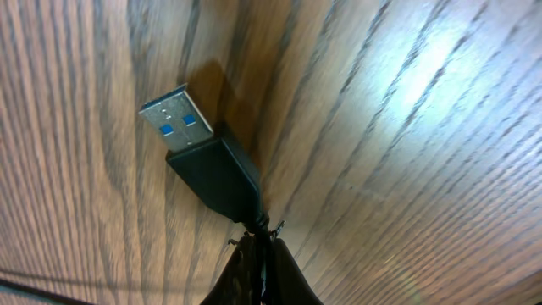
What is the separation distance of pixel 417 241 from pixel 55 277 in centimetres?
16.5

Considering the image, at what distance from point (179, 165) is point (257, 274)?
3.6cm

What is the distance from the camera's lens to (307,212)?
10.0 centimetres

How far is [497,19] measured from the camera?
6.2cm

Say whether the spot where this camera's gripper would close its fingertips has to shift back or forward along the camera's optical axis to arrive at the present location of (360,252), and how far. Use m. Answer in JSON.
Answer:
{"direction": "forward", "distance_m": 0.019}

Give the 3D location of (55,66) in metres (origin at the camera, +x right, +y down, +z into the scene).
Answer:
(-0.055, -0.022, 0.070)

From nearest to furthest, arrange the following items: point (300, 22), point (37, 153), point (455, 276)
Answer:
1. point (300, 22)
2. point (37, 153)
3. point (455, 276)

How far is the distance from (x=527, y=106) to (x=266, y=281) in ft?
0.280

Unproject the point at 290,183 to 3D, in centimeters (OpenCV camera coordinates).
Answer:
(0.7, 1.1, 9.2)

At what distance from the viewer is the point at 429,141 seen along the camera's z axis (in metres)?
0.081

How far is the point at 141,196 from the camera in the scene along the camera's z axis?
9.7 cm

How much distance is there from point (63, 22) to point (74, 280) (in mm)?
125

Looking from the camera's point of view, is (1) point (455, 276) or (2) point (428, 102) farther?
(1) point (455, 276)

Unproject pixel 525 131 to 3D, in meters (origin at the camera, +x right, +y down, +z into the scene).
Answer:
(0.074, -0.006, 0.079)

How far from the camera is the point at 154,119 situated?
7.2cm

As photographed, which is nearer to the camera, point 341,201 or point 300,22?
point 300,22

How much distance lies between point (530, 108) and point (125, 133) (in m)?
0.115

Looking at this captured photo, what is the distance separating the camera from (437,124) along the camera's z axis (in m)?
0.078

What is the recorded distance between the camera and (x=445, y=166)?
87 mm

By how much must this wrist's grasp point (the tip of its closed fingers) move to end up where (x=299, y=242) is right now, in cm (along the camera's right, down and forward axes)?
(1.3, 0.2, 1.6)

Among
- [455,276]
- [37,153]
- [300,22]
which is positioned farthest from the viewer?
[455,276]

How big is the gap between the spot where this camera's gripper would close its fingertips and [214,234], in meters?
0.025

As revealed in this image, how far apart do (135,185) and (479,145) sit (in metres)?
0.111

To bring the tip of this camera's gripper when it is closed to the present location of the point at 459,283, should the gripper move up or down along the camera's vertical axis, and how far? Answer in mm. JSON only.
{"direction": "down", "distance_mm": 26}

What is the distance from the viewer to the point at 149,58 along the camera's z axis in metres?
0.069

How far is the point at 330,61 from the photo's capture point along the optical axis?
0.068 meters

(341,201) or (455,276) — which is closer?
(341,201)
